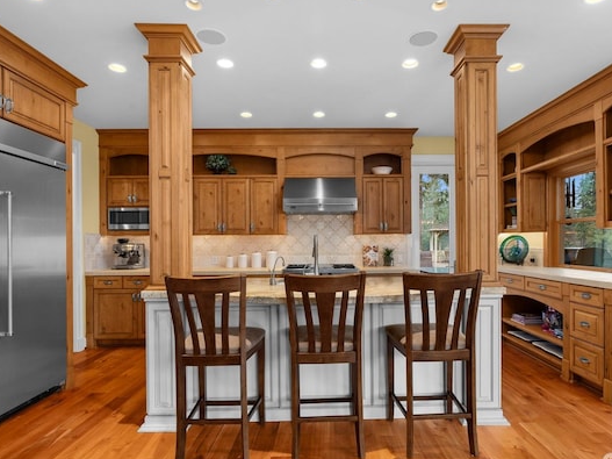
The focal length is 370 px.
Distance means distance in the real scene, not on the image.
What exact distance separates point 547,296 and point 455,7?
8.85 ft

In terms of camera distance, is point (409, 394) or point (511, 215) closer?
point (409, 394)

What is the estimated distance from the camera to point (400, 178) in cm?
499

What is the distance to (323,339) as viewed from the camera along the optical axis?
2.11 m

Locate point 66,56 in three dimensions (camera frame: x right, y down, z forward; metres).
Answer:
(-1.87, -1.35, 2.98)

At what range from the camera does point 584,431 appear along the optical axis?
237 centimetres

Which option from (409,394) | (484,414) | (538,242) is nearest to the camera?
(409,394)

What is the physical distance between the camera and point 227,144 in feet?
16.5

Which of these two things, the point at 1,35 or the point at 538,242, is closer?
the point at 1,35

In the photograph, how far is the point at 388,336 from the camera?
246 cm

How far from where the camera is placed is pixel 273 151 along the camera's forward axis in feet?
16.5

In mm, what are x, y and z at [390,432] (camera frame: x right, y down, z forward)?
(562, 1342, 2410)

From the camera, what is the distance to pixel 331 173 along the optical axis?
16.8 feet

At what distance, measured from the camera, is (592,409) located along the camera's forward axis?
2.67 metres

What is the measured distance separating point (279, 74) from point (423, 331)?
2.44m

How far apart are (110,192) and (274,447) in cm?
403

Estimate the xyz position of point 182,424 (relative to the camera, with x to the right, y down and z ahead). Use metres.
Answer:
(-0.70, 1.12, 2.13)

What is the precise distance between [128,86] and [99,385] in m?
2.74

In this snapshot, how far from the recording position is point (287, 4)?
2.32 m

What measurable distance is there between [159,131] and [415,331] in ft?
7.05

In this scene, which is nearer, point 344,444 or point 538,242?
point 344,444

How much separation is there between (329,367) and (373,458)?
622 mm

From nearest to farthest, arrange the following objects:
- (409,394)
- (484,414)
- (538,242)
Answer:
1. (409,394)
2. (484,414)
3. (538,242)
